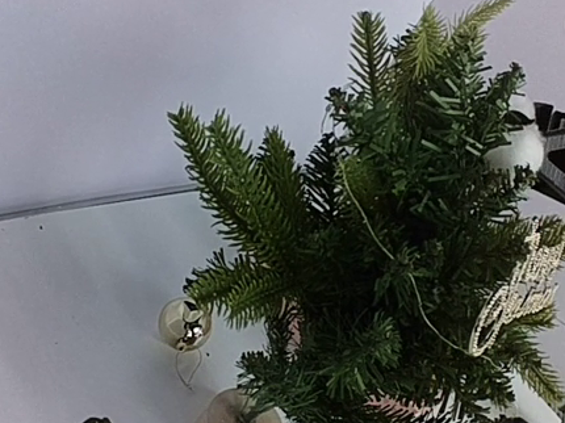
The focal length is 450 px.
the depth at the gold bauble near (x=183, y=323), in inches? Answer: Close to 17.1 inches.
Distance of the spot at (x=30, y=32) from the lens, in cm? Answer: That's 36.0 centimeters.
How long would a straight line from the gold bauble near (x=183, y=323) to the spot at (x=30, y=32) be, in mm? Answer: They're about 326 millimeters apart.
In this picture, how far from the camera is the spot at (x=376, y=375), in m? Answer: The camera is 0.172 meters from the spot at (x=376, y=375).
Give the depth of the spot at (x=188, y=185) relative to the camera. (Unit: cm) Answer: Maybe 70.1 centimeters.
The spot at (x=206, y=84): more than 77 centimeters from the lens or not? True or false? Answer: false
